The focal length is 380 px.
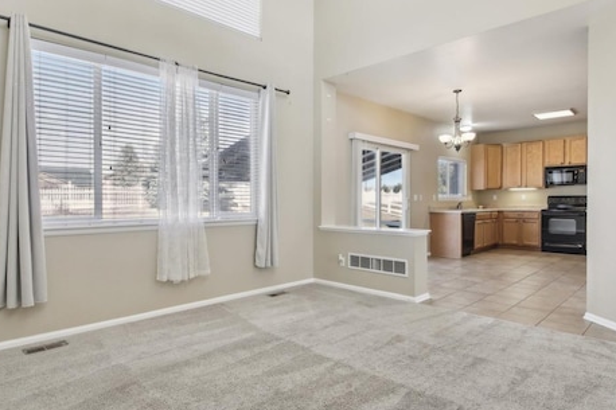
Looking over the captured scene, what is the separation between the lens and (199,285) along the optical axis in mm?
4095

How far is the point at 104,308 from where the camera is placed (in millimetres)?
3400

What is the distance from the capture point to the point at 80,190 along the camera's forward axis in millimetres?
3278

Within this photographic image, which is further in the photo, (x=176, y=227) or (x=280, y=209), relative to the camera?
(x=280, y=209)

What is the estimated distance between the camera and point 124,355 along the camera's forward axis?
2.80 metres

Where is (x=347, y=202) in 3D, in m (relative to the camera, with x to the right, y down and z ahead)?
(0.61, -0.05, 6.10)

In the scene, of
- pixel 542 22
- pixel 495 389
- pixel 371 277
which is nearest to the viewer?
pixel 495 389

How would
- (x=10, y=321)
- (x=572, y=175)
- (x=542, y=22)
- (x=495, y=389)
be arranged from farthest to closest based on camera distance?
(x=572, y=175) > (x=542, y=22) > (x=10, y=321) > (x=495, y=389)

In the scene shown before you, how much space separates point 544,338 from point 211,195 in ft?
11.1

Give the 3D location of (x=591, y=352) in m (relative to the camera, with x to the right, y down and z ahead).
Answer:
(2.11, 1.11, 3.04)

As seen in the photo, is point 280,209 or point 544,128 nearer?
point 280,209

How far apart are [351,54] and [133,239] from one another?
11.3ft

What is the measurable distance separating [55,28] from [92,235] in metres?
1.79

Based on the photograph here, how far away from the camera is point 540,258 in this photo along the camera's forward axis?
7.75 metres

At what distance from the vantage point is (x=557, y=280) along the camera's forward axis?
5692 millimetres

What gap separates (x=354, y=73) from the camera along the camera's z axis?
16.5 feet

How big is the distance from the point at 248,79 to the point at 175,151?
4.56 feet

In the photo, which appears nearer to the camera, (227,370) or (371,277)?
(227,370)

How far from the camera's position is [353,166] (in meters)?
6.13

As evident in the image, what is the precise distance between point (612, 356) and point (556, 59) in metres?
3.39

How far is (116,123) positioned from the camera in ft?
11.4

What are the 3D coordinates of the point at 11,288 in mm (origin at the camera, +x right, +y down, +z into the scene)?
(-2247, 630, 2766)

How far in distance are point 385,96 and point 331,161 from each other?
166cm
